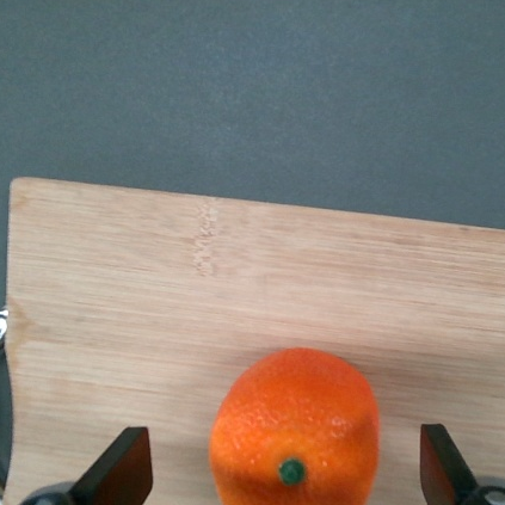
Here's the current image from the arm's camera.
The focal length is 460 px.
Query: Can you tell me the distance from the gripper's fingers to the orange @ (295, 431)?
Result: Looks like 1.4 cm.
